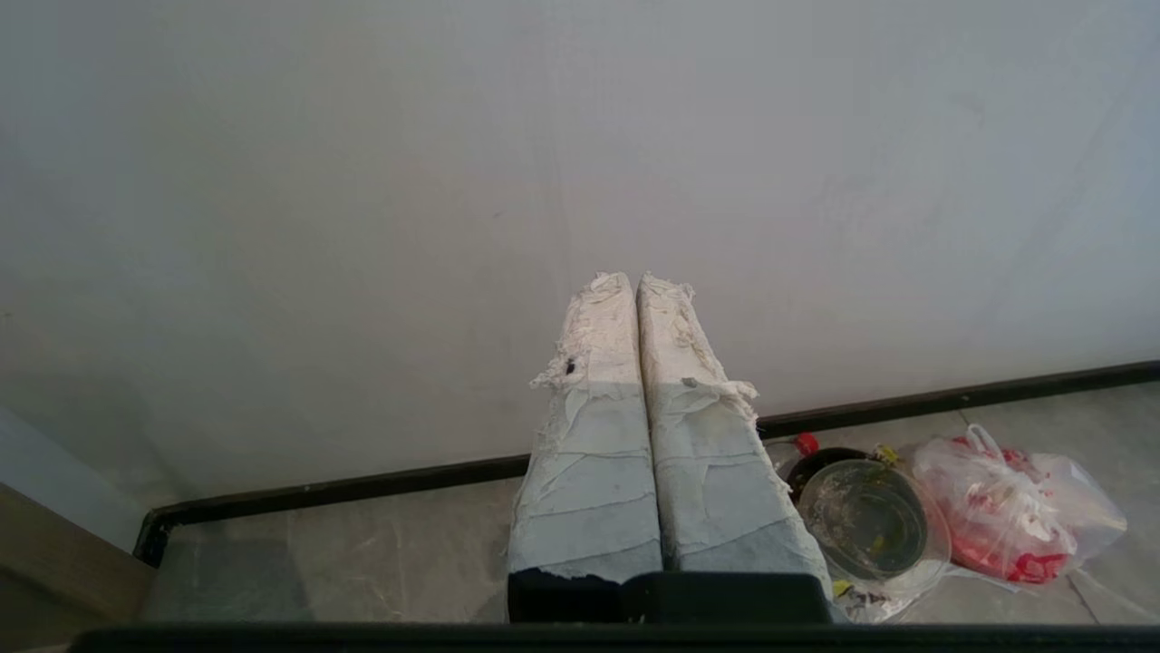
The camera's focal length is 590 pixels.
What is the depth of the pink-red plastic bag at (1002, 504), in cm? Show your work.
Physical size ≈ 18.3 cm
Edge pixels: (950, 529), (1081, 468)
Apparent size = √((1081 - 950)² + (529 - 468)²) = 145 px
Depth = focal length · physical size / apparent size = 590 · 18.3 / 145 = 74.5 cm
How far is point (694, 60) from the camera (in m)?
0.465
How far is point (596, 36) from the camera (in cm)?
44.3
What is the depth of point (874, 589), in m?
0.667
